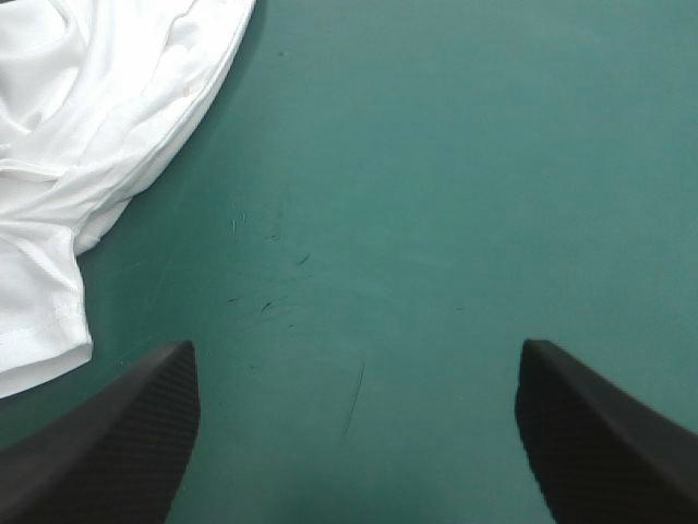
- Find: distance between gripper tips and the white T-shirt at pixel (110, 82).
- Approximately 12 in
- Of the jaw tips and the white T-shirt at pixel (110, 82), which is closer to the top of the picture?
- The white T-shirt at pixel (110, 82)
